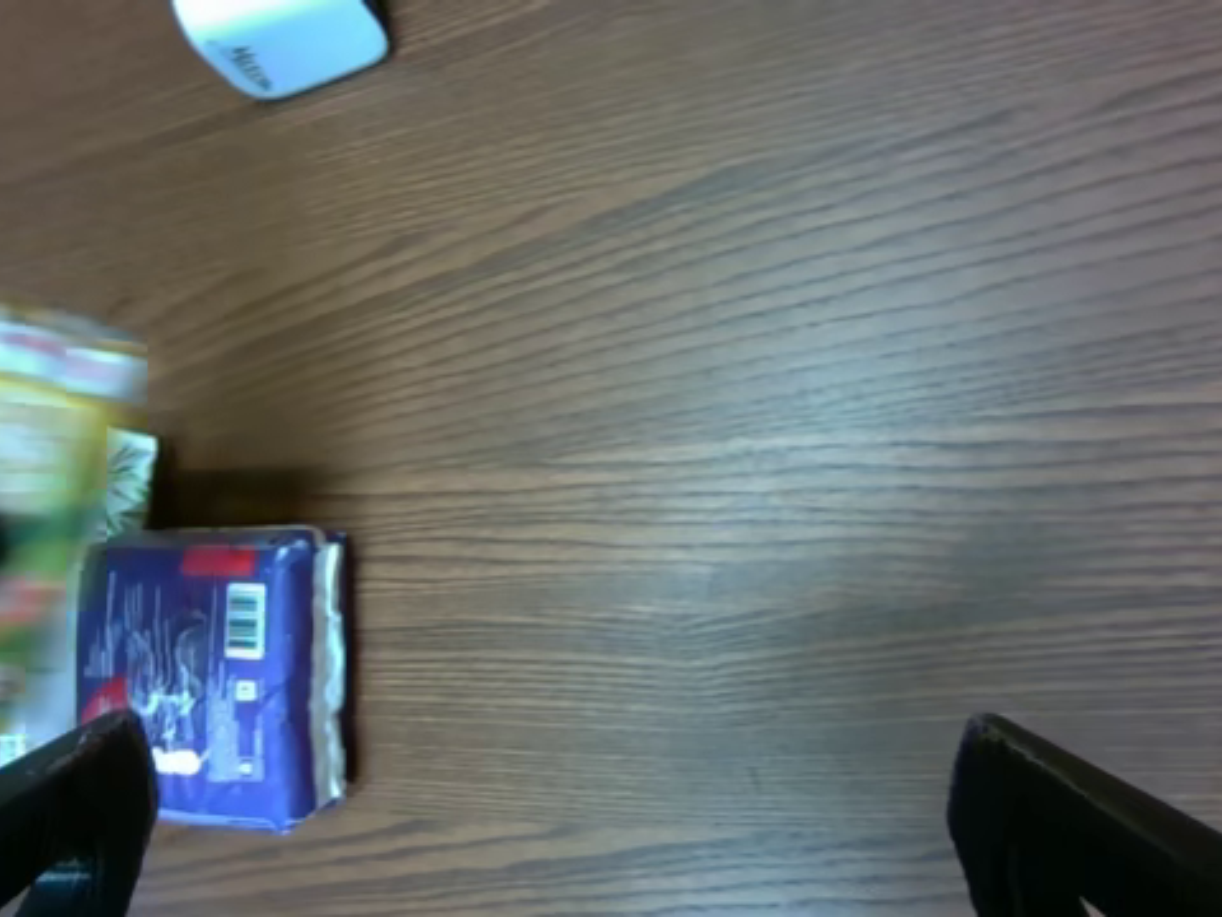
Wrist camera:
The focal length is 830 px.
**Question:** Pulling the purple packet @ column 212, row 632 toward the side edge of the photo it's farthest from: right or left?
**Answer:** right

**Question:** Reading the image from its top edge downward, does the green packet @ column 21, row 378 come before the purple packet @ column 212, row 632?
**Answer:** yes

**Question:** Would the purple packet @ column 212, row 632 mostly fit inside a crop of the image's right half?
**Answer:** no

